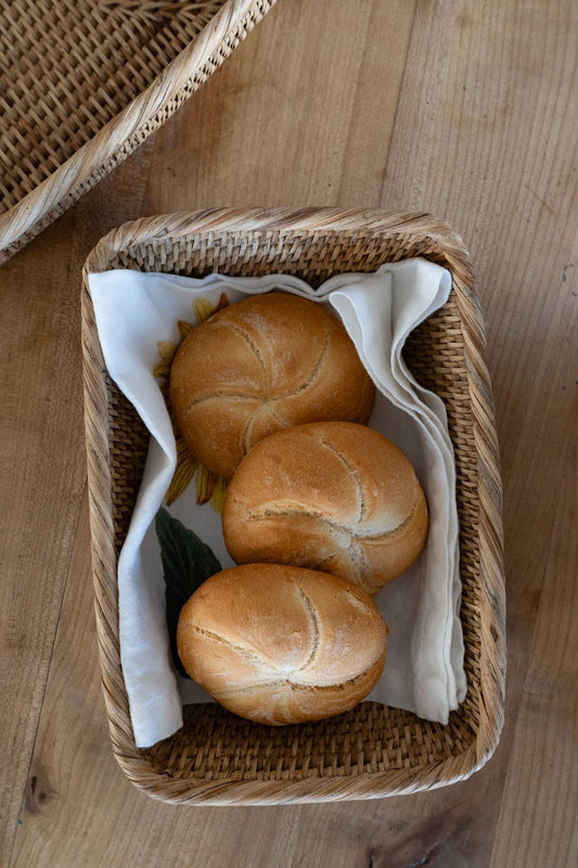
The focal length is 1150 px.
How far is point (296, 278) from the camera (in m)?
0.600
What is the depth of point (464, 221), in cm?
65.4
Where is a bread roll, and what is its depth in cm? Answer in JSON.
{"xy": [281, 643], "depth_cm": 52.5}
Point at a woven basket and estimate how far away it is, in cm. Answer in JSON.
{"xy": [117, 477], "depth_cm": 57.9}
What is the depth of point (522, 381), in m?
0.648
